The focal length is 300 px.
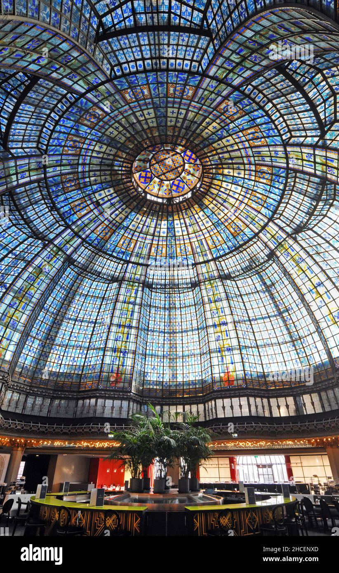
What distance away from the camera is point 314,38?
17891 millimetres

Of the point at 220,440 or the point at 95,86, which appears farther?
the point at 220,440

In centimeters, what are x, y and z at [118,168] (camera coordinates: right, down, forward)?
(-662, -1543, 3938)

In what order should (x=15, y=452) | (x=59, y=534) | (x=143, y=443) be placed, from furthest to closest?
(x=15, y=452), (x=143, y=443), (x=59, y=534)

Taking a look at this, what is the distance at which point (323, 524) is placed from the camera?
16.2 metres

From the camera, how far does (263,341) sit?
51000mm

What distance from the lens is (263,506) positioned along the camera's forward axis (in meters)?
13.5

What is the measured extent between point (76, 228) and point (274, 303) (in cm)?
3372

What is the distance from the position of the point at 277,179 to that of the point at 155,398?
39117 millimetres

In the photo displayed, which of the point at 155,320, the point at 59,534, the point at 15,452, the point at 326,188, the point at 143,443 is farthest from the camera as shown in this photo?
the point at 155,320

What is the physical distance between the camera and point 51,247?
44.1m

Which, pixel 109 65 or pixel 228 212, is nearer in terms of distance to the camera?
pixel 109 65

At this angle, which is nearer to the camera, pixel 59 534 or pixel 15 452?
pixel 59 534

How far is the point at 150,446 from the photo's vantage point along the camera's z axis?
17.4 metres

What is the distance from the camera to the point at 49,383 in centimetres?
4844

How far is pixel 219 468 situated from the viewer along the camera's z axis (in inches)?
1993

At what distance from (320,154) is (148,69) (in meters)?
18.6

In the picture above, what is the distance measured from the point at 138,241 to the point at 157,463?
3596 cm

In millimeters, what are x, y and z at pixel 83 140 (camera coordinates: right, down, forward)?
(-9616, -16349, 33594)

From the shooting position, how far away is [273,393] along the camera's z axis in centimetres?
4678

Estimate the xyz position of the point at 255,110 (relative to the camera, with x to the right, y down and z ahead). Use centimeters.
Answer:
(870, -1793, 3055)

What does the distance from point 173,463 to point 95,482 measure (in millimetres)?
36722

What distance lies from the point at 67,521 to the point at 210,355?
40.4 m
